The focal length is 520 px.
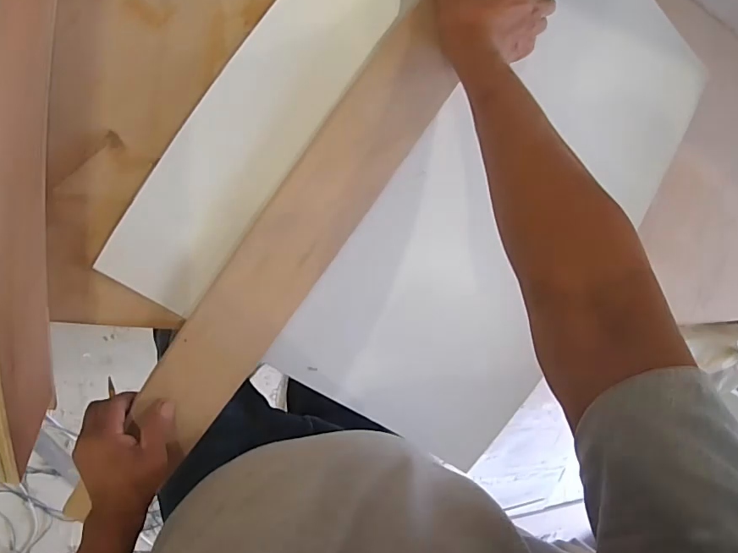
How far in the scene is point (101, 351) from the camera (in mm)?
1276

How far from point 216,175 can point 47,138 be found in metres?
0.156

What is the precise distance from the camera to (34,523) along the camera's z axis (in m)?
1.246

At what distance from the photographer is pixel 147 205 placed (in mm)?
419

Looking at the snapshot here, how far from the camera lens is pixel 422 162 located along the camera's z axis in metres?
0.494

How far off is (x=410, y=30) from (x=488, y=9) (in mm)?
83

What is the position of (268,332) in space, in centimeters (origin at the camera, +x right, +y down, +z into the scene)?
(-9.5, 5.4, 49.0)

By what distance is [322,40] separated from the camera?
1.397 feet

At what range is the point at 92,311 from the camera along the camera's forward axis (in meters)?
0.436

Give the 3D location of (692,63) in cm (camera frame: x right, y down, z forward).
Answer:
(47.9, -28.8, 59.5)

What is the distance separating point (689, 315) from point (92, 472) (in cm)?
86.5

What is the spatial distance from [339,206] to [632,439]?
1.101 ft

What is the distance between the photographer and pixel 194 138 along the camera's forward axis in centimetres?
41.6

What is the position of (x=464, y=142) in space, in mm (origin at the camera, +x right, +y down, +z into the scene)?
(97, -131, 499)

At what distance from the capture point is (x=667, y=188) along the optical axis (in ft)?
2.048

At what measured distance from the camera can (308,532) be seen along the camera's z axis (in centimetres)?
29.8
